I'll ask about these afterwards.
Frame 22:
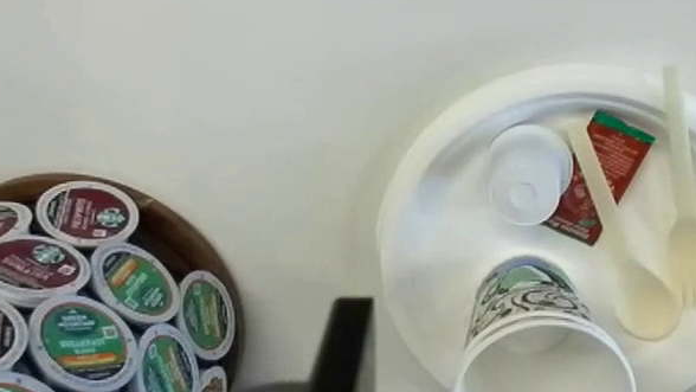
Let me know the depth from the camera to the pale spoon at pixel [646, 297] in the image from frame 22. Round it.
It's roughly 50 centimetres from the lens.
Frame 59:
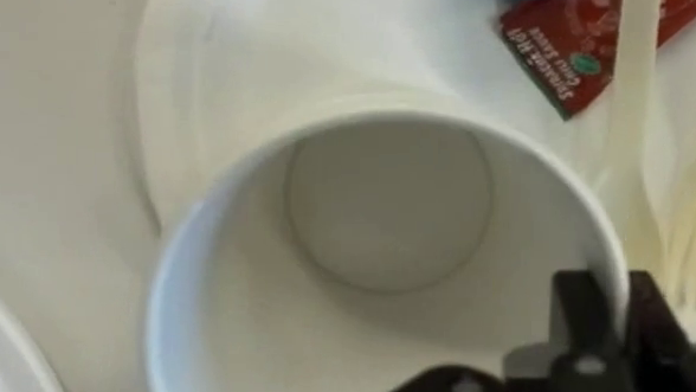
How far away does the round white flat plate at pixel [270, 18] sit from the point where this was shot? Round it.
About 25 centimetres.
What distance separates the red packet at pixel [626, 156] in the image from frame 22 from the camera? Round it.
47 centimetres, roughly.
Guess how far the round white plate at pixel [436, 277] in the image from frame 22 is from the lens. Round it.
Somewhere near 51 centimetres.
